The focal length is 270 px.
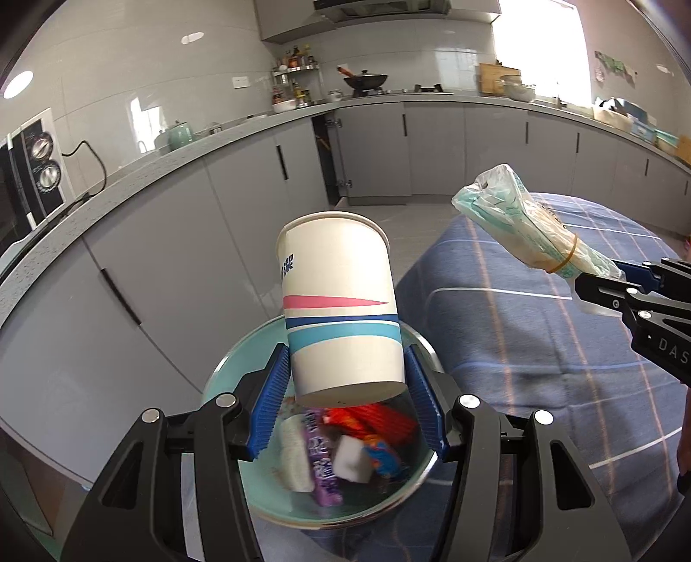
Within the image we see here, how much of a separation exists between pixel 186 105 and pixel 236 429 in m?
1.55

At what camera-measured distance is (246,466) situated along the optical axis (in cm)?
20.7

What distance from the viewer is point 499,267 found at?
10.43 inches

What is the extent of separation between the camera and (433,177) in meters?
1.61

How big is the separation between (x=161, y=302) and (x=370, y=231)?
0.58 metres

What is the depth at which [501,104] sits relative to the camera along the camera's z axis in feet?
3.73

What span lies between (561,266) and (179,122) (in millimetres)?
1386

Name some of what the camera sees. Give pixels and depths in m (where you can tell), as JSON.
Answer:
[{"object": "white paper cup", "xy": [341, 298], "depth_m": 0.111}, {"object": "bag", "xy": [518, 220], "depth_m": 0.146}, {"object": "teal bin", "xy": [233, 381]}]

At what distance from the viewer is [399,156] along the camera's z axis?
157.8 cm

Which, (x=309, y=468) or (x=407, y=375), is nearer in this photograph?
(x=407, y=375)

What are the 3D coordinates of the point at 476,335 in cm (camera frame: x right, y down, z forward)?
(10.9, 4.2, 20.1)

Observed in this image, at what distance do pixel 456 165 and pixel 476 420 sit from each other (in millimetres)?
1800

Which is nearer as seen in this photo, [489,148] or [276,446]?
[276,446]

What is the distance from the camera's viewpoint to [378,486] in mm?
257

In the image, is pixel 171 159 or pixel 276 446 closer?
pixel 276 446

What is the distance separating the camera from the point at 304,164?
1.15 meters

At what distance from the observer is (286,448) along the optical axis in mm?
284

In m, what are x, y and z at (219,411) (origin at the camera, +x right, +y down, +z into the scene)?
(-0.038, 0.038, 0.068)
